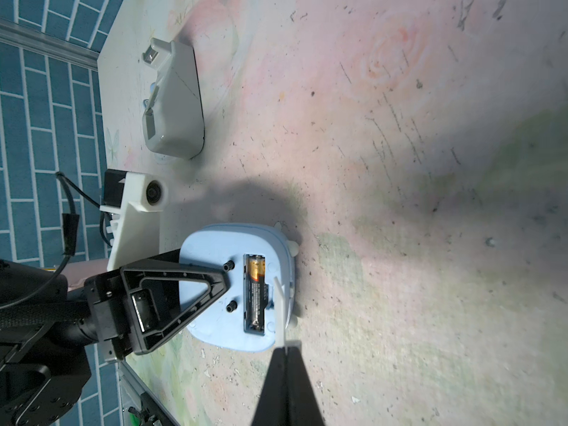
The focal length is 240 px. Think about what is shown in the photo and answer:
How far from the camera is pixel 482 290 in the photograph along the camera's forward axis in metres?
0.12

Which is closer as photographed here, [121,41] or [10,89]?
[121,41]

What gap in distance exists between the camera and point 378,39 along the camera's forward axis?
0.15m

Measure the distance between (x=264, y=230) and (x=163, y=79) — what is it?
212 millimetres

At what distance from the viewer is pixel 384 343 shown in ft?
0.52

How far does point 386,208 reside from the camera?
156 millimetres

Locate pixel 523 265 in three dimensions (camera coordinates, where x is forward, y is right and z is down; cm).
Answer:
(11.5, 11.5, 2.4)

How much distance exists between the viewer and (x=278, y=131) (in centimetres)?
21.2

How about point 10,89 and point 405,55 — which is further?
point 10,89

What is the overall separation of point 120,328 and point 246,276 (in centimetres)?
10.7

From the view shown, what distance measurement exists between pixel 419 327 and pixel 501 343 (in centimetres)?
3.7

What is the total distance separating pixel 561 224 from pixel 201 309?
215 millimetres

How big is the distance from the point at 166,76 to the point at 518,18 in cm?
29.0

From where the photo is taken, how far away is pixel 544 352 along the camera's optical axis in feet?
0.36

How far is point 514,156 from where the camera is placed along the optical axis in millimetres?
116

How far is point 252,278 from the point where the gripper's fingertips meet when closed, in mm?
90

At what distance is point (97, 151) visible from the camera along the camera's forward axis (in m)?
0.63

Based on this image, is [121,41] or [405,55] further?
[121,41]

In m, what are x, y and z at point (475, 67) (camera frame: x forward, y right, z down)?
(0.125, 0.097, -0.069)

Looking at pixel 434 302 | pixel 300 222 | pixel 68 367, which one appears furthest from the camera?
pixel 68 367

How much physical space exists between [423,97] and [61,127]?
770 mm

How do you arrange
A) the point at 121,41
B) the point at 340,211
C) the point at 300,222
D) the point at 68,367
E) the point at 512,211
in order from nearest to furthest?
the point at 512,211 → the point at 340,211 → the point at 300,222 → the point at 68,367 → the point at 121,41

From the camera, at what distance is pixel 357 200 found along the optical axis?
168 mm

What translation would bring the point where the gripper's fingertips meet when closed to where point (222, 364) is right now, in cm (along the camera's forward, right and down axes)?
(19.6, -7.6, 12.1)

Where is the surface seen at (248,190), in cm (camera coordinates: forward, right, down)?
(24.1, -3.5, -2.0)

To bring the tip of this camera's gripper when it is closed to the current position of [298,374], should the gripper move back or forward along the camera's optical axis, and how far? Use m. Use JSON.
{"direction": "back", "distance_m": 0.018}

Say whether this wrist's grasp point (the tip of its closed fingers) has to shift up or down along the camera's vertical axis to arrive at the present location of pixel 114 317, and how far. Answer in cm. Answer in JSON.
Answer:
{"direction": "down", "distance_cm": 2.3}
